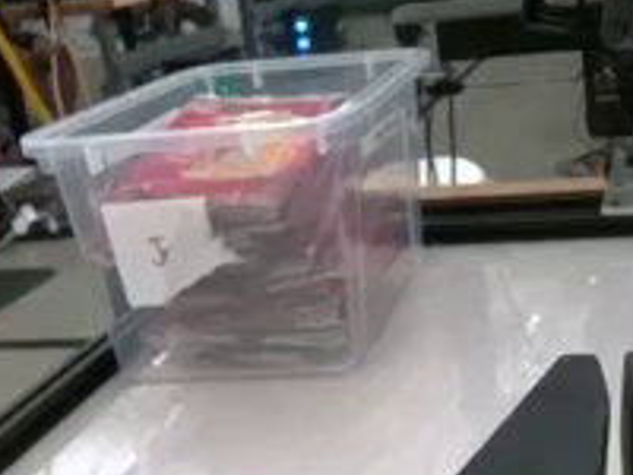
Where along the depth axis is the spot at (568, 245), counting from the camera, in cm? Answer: Roughly 72.6 centimetres
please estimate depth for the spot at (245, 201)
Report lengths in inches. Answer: Roughly 22.4 inches
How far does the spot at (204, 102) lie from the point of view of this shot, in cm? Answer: Roughly 76.4 centimetres
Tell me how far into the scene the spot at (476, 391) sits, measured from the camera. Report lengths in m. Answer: Roughly 0.534 metres
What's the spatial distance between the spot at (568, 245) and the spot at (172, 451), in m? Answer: Roughly 0.329 metres
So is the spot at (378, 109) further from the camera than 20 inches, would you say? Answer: Yes
